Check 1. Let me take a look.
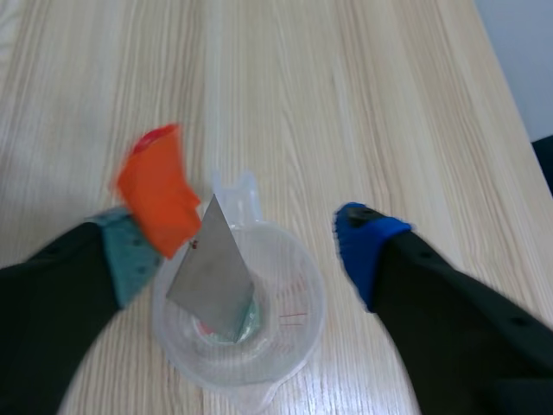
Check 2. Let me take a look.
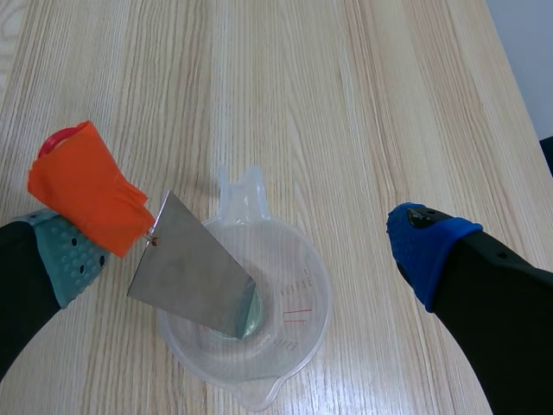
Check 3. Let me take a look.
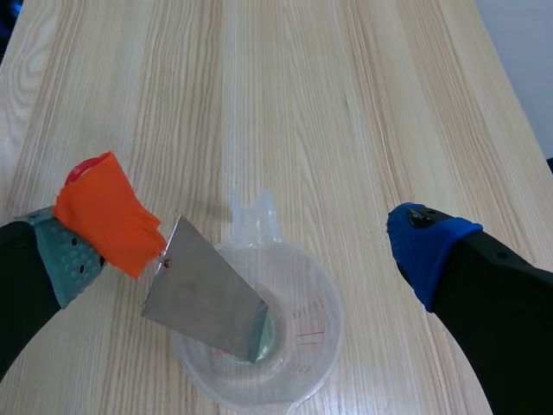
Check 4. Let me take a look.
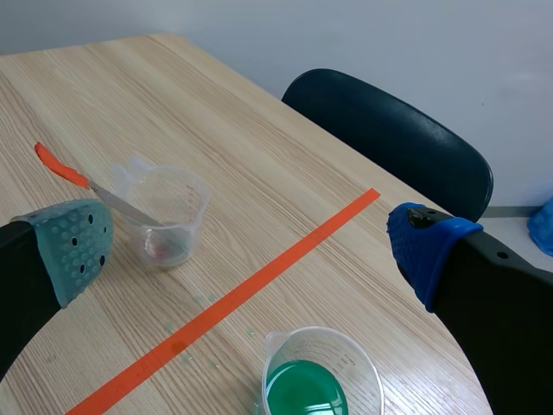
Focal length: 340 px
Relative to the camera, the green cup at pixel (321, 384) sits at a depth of 31 centimetres.
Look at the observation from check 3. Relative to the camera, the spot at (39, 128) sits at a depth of 29 centimetres.
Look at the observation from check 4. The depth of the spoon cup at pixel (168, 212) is 44 centimetres.
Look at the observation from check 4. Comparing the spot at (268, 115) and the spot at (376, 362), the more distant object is the spot at (268, 115).
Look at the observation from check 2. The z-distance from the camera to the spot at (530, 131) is 41 centimetres.
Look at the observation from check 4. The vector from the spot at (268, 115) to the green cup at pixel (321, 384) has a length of 49 centimetres.
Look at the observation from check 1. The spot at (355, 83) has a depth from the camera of 38 centimetres.
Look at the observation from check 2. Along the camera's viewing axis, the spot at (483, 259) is 8 centimetres out.
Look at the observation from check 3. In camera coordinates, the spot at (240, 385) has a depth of 24 centimetres.
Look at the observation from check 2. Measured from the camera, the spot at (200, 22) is 35 centimetres away.
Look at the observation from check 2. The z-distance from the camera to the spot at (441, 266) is 9 centimetres.
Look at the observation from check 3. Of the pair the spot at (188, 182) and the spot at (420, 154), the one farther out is the spot at (420, 154).
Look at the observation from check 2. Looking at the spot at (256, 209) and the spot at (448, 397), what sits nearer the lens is the spot at (256, 209).
